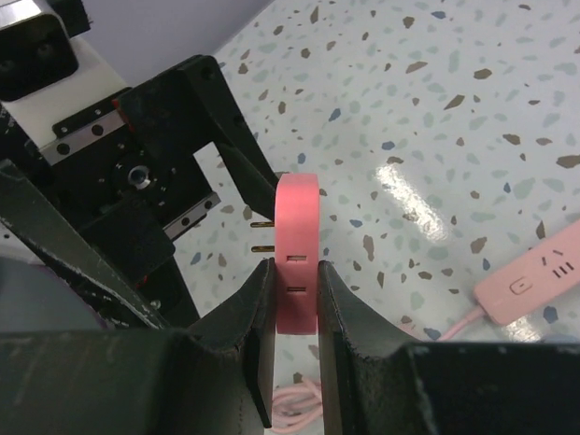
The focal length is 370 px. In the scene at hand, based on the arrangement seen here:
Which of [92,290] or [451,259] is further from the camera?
[451,259]

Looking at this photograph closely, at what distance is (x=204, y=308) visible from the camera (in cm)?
48.9

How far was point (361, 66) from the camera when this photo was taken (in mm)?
498

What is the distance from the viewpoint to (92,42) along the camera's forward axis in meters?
0.571

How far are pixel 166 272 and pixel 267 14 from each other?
1.441 feet

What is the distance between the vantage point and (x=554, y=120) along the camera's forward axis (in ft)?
1.241

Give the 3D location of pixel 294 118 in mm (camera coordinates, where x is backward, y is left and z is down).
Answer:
(-519, -7, -139)

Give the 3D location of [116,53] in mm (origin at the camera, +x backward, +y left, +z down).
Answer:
(-600, 280, -264)

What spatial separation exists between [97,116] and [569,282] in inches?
14.99

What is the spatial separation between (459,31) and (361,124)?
166 millimetres

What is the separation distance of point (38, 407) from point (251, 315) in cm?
6.0

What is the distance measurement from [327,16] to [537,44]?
286mm

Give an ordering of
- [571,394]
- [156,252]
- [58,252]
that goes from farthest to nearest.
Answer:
[156,252], [58,252], [571,394]

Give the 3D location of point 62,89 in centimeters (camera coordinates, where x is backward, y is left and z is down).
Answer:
(-19.4, 11.8, -6.7)

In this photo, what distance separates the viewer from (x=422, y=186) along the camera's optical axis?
417 millimetres

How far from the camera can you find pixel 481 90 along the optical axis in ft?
1.379

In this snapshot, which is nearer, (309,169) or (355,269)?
(355,269)

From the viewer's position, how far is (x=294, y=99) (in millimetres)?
529

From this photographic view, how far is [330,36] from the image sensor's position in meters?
0.537

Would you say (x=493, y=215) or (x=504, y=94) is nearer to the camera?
(x=493, y=215)

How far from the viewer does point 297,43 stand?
0.558 m

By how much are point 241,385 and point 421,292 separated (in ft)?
1.181

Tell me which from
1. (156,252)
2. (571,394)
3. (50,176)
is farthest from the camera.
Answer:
(156,252)
